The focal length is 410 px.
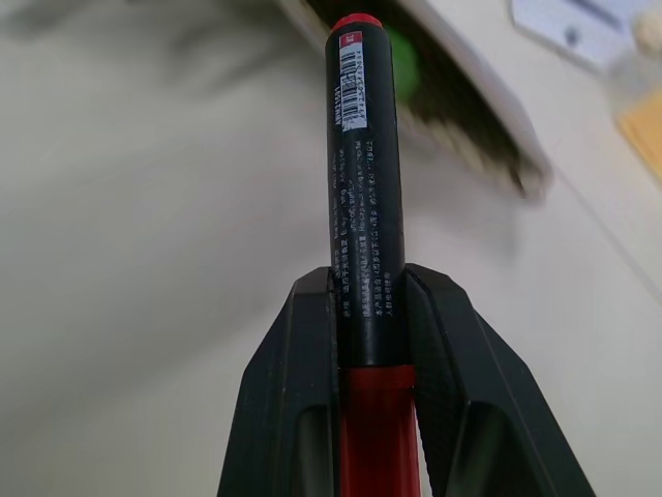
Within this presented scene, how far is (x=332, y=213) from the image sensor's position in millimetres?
97

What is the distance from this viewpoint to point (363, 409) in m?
0.079

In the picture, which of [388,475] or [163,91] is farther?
[163,91]

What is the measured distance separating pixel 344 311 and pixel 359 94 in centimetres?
5.2

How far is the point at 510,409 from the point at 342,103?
0.248 ft

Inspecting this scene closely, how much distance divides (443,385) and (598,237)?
0.269 metres

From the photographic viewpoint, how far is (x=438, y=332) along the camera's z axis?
67mm

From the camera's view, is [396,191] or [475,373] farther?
[396,191]

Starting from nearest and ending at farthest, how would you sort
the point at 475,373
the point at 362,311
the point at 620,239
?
the point at 475,373, the point at 362,311, the point at 620,239

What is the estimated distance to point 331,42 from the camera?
107 mm

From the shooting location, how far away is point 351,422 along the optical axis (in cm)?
8.0

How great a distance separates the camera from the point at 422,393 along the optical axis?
73mm

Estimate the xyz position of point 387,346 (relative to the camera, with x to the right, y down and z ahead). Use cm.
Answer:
(1.2, 2.0, 8.1)

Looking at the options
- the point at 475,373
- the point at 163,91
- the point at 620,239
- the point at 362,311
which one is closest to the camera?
the point at 475,373

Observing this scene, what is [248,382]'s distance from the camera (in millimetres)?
63

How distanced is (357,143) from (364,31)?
31 millimetres

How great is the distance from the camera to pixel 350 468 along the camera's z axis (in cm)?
8.0

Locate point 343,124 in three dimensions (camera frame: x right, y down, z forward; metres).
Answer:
(0.004, -0.030, 0.099)

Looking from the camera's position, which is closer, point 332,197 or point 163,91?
point 332,197

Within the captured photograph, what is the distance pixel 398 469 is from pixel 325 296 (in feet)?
0.121

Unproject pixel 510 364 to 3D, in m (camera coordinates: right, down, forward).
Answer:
(0.029, 0.018, 0.063)

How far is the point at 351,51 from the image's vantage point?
10.2cm

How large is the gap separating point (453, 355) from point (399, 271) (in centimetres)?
2.8
